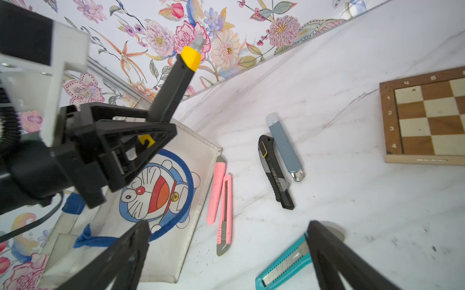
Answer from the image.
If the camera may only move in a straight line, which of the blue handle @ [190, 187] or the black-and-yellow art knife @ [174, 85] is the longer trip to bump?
the blue handle
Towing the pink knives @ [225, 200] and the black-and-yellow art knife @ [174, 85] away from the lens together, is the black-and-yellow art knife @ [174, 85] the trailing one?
yes
